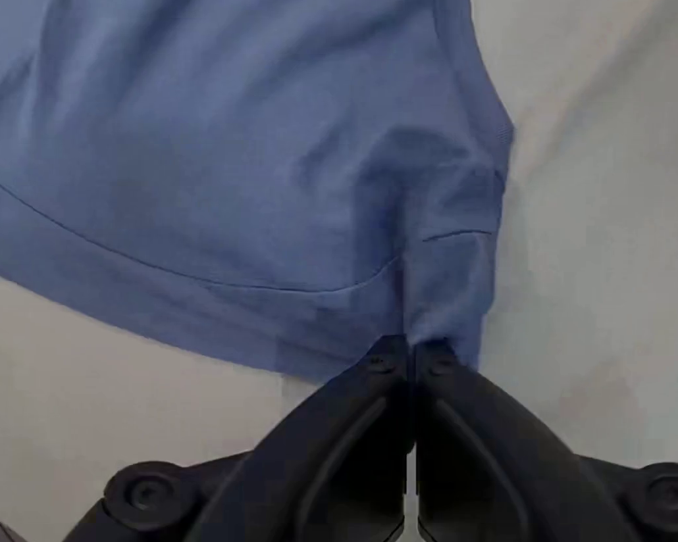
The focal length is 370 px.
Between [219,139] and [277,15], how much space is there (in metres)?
0.063

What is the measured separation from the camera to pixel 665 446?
108 millimetres

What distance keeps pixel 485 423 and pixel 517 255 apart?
0.072m

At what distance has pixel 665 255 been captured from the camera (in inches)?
4.42

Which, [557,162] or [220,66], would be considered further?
[220,66]

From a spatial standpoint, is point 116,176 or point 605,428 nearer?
point 605,428

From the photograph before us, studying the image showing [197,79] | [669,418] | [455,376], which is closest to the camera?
[455,376]

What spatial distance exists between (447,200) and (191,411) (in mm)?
138

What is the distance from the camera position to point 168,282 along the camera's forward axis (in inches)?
6.05

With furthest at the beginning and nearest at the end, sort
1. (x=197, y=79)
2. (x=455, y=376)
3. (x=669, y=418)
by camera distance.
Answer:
(x=197, y=79) → (x=669, y=418) → (x=455, y=376)

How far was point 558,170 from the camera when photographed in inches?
4.71

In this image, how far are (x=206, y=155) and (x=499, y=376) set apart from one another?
144mm

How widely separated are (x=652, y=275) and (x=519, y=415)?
0.099 metres

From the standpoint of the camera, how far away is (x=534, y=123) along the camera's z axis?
12.1 cm

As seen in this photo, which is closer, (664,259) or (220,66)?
(664,259)

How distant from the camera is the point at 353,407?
0.266ft

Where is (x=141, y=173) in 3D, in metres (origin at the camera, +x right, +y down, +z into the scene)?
(-0.093, -0.040, 0.157)

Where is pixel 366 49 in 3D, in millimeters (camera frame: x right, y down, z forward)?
(9, -93, 138)

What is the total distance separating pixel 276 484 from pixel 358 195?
0.099 metres

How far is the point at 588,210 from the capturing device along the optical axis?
118 millimetres

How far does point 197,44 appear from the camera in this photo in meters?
0.151

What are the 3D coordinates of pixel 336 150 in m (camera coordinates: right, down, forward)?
(-0.002, -0.045, 0.136)

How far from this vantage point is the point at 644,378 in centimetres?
11.1
